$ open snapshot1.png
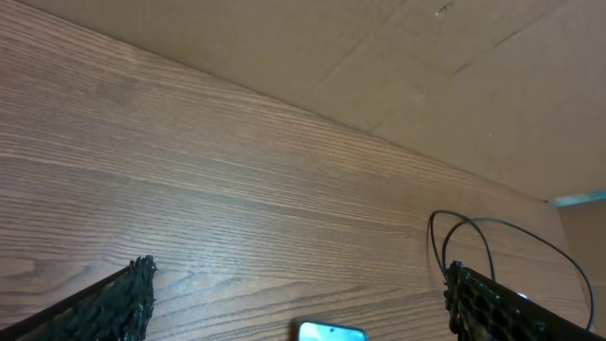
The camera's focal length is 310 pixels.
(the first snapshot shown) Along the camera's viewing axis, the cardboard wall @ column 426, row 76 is 16.5 inches out.
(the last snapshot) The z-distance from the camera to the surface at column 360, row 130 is 21.2 inches.
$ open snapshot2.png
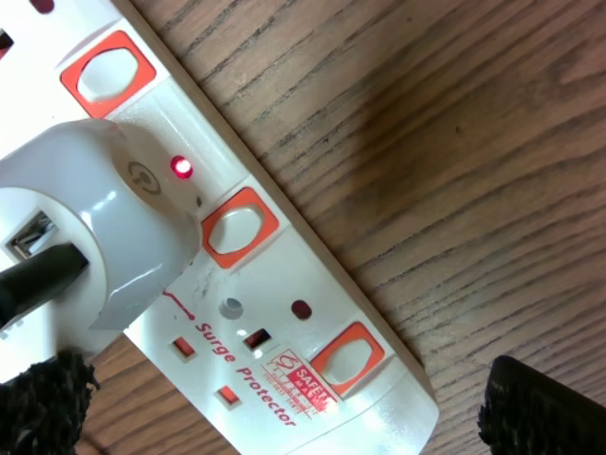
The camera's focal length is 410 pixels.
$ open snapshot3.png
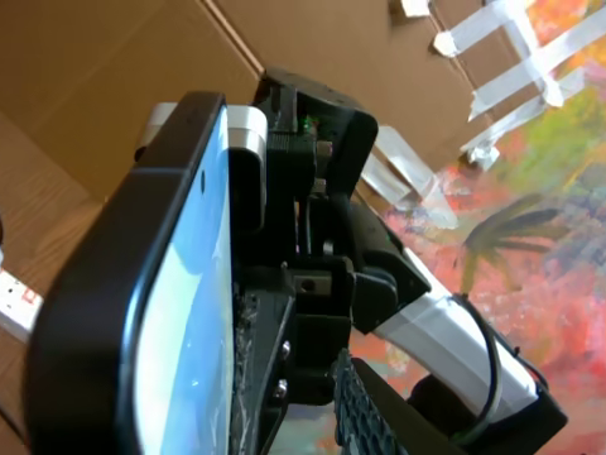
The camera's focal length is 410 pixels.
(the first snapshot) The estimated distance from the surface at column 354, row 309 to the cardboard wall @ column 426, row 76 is 13.1 inches.
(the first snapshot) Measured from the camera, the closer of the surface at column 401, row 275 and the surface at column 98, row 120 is the surface at column 98, row 120.
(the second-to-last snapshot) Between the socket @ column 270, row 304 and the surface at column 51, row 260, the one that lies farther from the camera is the socket @ column 270, row 304.
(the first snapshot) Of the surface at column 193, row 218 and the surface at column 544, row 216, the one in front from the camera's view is the surface at column 193, row 218.
